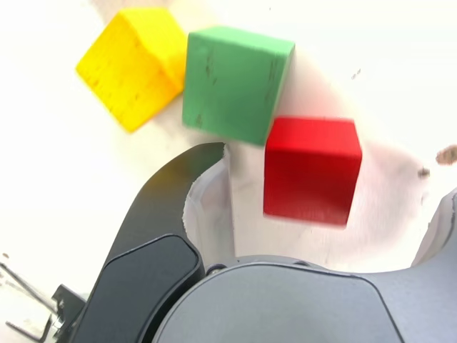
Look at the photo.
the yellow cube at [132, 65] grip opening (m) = 0.054
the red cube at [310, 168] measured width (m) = 0.040
